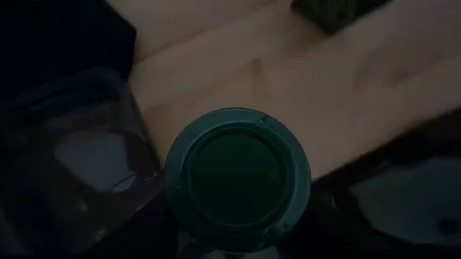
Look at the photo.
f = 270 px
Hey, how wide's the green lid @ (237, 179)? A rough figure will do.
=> The real width of the green lid @ (237, 179) is roughly 4 cm.
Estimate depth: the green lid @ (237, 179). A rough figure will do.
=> The photo places the green lid @ (237, 179) at a depth of 8 cm.
